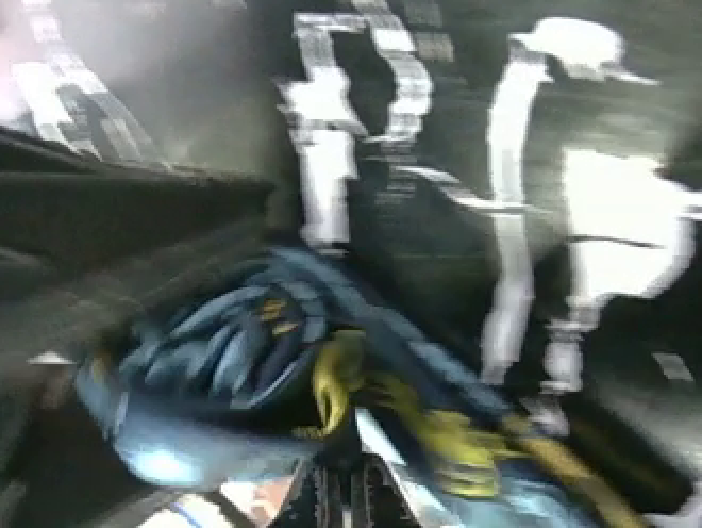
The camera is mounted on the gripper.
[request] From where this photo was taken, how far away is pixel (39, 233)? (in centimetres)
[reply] About 12.8 centimetres
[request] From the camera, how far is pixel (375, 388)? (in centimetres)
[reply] About 13.4 centimetres
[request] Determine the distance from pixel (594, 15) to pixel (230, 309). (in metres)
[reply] About 0.082 metres
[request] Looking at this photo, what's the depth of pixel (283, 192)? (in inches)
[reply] About 5.4 inches
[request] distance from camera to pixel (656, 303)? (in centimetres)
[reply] About 8.8 centimetres
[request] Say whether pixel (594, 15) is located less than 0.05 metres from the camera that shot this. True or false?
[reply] False
